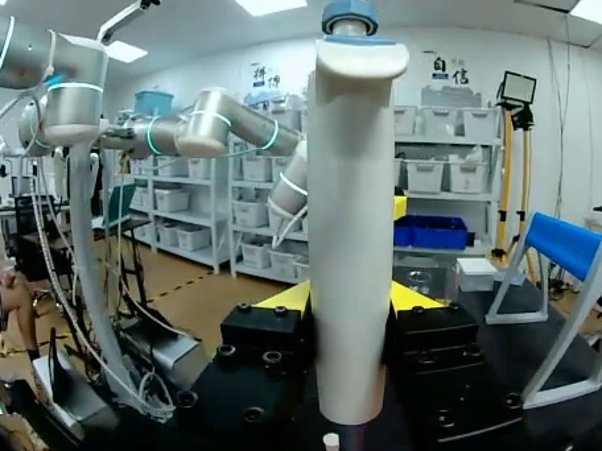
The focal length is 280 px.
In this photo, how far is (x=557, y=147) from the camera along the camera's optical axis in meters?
1.715

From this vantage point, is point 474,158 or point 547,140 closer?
point 474,158

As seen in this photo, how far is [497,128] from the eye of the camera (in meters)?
1.577

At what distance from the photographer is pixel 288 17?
222.6 centimetres

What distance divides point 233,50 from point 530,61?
3.480 meters

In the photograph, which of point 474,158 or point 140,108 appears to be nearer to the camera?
point 474,158

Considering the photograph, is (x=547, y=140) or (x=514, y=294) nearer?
(x=514, y=294)

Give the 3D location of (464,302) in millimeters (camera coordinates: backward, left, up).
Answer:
(-627, -415, -222)

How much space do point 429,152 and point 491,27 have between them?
1516 mm

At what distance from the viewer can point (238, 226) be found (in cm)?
264.2

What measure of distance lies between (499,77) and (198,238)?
366.6cm

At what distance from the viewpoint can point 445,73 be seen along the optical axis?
81.58 inches

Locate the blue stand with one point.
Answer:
(568, 244)

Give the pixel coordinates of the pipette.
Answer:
(350, 230)

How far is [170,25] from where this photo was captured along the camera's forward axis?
7.392ft

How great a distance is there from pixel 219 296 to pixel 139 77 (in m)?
4.117

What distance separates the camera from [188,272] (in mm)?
2823

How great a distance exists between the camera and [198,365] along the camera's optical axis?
1.119 metres

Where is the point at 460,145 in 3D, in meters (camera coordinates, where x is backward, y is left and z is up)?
(-2.046, -1.362, 0.666)
